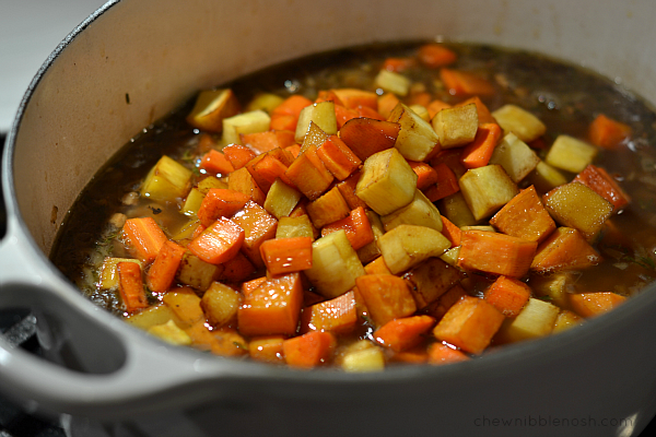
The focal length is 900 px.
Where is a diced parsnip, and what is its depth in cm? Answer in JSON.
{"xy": [410, 246], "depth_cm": 29.5}
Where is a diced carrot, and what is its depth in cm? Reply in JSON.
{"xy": [495, 252], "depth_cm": 30.4}
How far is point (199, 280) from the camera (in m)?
0.30
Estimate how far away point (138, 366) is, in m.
0.23
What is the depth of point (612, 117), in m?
0.40
